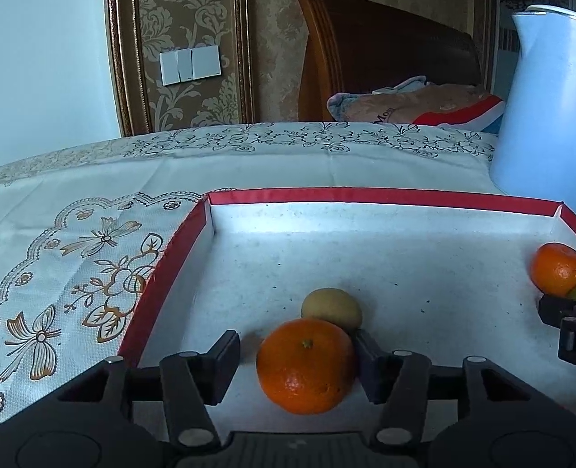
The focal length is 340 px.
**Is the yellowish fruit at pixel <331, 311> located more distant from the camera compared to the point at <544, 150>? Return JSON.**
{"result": false}

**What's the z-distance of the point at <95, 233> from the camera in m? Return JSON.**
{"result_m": 0.273}

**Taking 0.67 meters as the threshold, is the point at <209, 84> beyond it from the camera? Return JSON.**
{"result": true}

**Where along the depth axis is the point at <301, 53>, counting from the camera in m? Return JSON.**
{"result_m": 1.087}

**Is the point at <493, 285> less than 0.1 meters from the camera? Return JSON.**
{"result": false}

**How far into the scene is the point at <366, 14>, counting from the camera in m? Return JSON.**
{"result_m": 1.125}

